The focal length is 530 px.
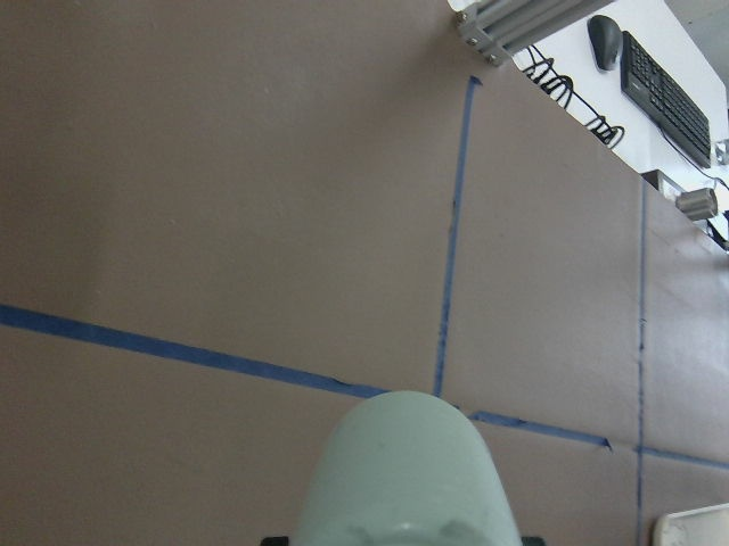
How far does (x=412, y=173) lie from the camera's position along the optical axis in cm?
47.6

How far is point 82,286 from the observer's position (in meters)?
0.29

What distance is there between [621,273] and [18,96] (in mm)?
691

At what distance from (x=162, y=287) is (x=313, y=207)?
0.427ft

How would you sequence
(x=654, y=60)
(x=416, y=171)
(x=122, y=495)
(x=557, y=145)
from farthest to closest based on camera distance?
1. (x=654, y=60)
2. (x=557, y=145)
3. (x=416, y=171)
4. (x=122, y=495)

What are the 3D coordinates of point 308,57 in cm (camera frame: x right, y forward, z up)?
(-4.5, 41.7, 17.3)

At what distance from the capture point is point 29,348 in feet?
0.89

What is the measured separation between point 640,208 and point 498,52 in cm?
37.2

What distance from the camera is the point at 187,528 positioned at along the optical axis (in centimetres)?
30.8

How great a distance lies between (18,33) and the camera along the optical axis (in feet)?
0.95

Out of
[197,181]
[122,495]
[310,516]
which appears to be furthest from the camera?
[197,181]

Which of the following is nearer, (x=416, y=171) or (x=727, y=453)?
(x=416, y=171)

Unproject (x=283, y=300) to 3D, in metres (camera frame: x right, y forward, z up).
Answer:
(-0.058, 0.372, -0.017)

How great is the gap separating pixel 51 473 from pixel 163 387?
2.71 inches

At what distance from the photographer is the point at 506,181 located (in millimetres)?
570

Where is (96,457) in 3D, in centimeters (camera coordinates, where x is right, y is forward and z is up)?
(-14.4, 28.3, -9.8)

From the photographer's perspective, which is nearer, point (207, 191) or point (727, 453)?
point (207, 191)

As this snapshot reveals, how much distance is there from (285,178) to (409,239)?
0.420 ft

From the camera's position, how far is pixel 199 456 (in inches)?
12.56

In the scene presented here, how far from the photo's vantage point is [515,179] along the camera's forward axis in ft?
1.90

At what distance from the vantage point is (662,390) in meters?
0.75

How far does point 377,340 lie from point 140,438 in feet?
0.62

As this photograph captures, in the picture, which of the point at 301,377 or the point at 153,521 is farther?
the point at 301,377
